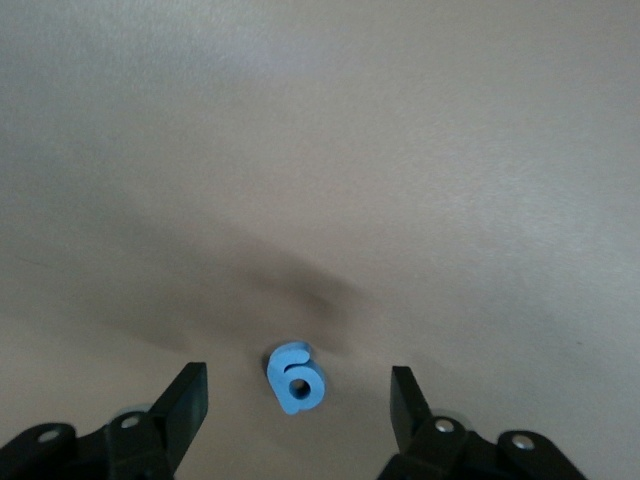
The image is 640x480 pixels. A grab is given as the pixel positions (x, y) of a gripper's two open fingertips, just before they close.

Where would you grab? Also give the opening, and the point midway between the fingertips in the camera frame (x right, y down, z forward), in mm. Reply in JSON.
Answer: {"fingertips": [[253, 389], [342, 359]], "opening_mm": 46, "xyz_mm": [-12, 62, 186]}

